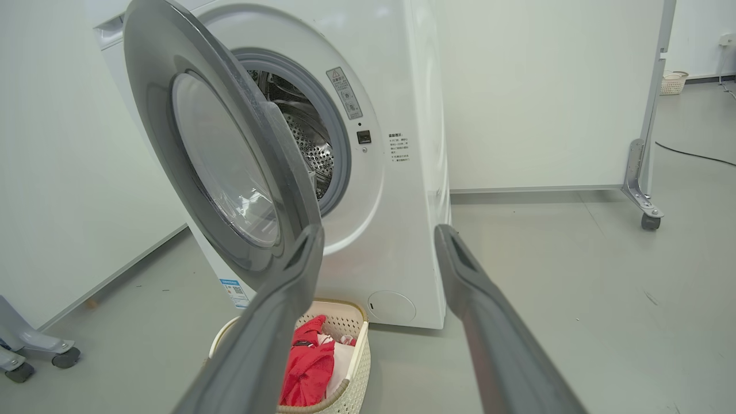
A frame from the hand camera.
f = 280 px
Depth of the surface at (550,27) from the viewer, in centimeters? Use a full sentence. Looking through the camera, the surface at (550,27) is about 77.1 centimeters away.
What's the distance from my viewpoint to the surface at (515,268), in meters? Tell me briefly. The surface at (515,268) sits 0.802 meters from the camera.
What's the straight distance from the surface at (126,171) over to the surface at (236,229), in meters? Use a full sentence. The vector from the surface at (126,171) to the surface at (236,229) has a length of 0.952 meters.
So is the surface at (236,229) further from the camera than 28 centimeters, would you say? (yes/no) Yes
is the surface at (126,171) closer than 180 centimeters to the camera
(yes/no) Yes
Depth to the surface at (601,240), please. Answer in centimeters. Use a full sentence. The camera sees the surface at (601,240) at a depth of 81.6 centimeters.
